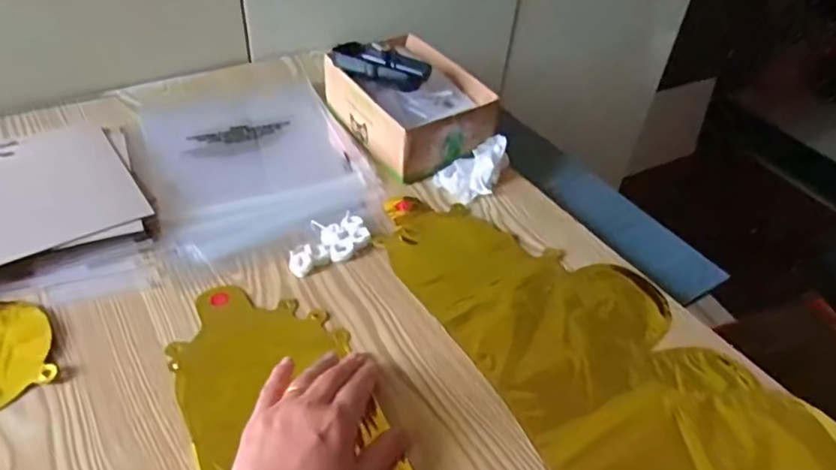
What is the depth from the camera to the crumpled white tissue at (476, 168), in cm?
63.0
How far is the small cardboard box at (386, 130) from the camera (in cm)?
67.3
